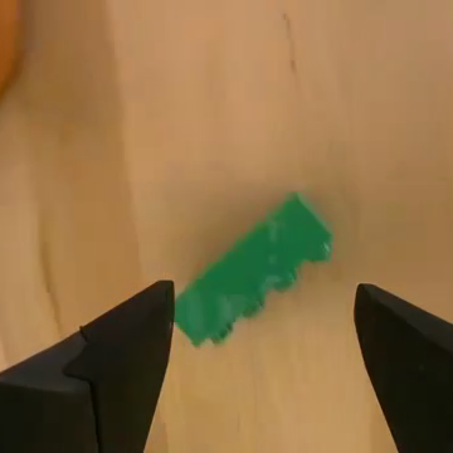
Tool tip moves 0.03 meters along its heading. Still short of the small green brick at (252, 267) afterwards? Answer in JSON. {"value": true}
